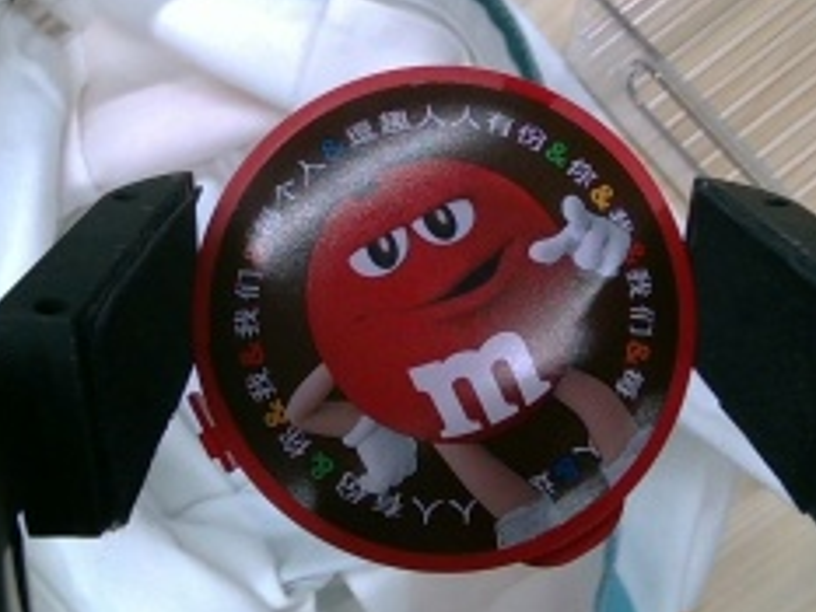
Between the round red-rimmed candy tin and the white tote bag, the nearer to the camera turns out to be the round red-rimmed candy tin.
